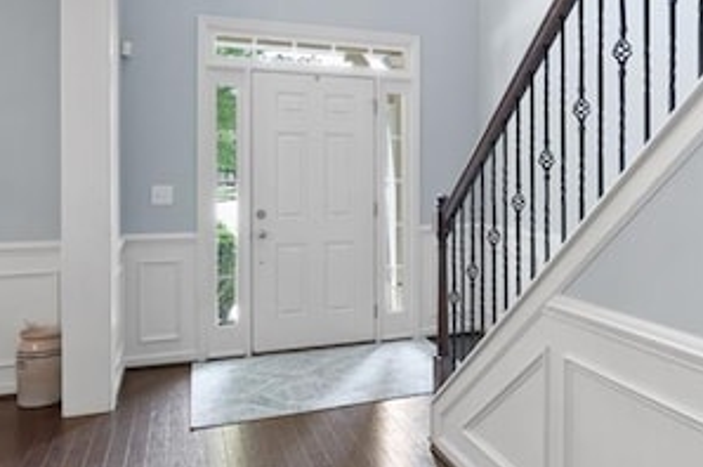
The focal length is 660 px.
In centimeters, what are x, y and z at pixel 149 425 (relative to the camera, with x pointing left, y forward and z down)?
(96, 353, 93)

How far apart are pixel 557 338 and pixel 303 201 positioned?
9.67 feet

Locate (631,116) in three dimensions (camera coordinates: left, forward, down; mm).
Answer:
(-1513, 3306, -631)

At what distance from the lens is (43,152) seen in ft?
13.1

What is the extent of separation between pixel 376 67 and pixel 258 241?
153 cm

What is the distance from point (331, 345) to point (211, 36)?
2.30 meters

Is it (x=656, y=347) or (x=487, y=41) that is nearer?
(x=656, y=347)

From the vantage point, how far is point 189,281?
180 inches

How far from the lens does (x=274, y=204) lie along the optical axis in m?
4.69

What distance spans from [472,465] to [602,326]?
1146 mm

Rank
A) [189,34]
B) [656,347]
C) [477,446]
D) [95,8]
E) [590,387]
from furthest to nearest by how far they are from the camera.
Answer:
[189,34] → [95,8] → [477,446] → [590,387] → [656,347]

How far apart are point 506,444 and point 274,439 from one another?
1269 mm

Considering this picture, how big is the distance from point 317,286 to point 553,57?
2278mm

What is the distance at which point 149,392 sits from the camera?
402 centimetres

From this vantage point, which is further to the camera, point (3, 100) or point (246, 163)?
point (246, 163)

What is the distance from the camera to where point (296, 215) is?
4.73m

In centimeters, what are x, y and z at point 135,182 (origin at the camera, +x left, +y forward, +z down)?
(135, 446, -35)

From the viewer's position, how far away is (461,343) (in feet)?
10.5

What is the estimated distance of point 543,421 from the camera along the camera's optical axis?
2120 mm

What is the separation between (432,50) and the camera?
193 inches

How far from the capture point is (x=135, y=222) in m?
4.48

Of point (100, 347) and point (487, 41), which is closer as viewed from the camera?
point (100, 347)

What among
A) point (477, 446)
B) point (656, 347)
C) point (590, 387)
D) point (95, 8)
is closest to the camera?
point (656, 347)
